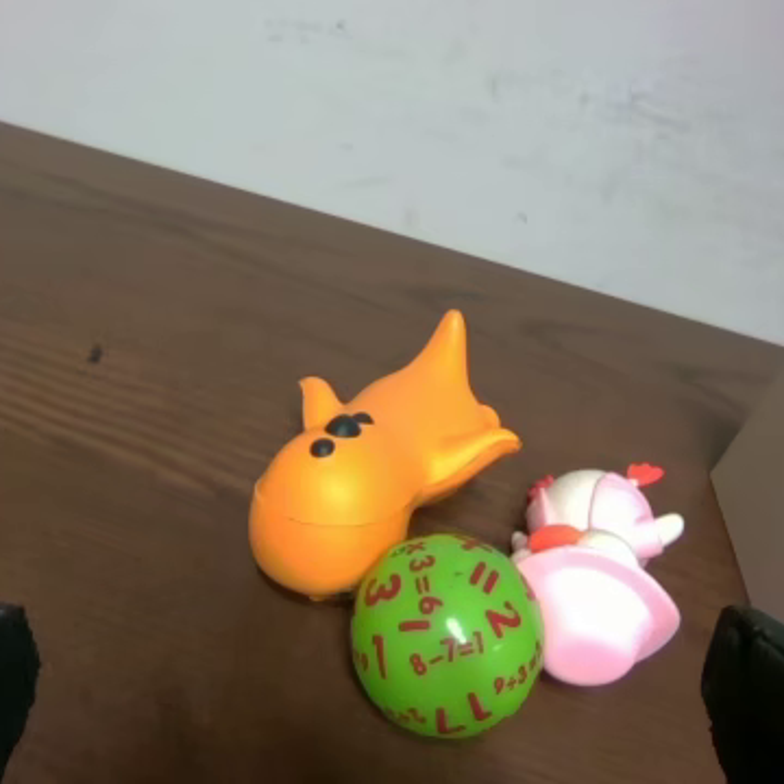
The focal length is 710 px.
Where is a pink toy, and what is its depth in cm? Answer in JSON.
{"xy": [610, 617], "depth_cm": 24.9}
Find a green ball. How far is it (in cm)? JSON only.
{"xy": [447, 617], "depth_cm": 21.4}
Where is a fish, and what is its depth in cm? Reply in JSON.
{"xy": [388, 449], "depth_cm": 26.5}
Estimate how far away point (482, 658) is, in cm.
21.2
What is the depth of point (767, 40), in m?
0.472
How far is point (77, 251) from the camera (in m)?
0.470
